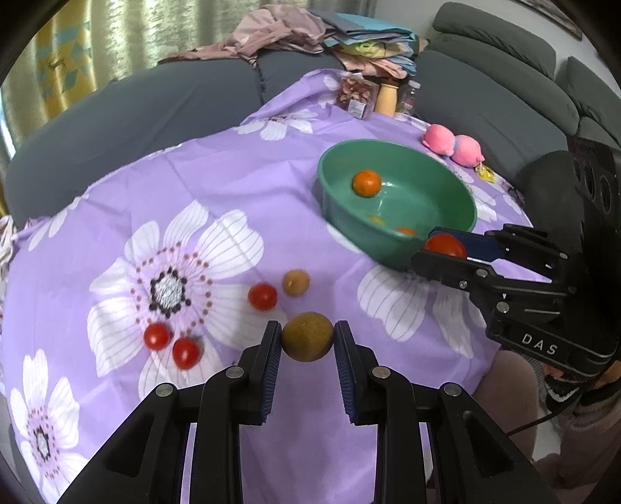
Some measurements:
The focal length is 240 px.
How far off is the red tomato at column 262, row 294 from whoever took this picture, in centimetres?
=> Approx. 21.9 cm
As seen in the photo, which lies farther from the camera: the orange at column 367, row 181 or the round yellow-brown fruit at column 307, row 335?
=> The orange
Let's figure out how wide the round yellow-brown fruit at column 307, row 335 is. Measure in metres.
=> Approx. 0.024 m
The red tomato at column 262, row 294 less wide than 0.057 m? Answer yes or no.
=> Yes
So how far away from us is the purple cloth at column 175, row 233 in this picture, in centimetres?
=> Approx. 24.8 cm
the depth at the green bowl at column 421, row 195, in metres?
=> Approx. 0.334 m
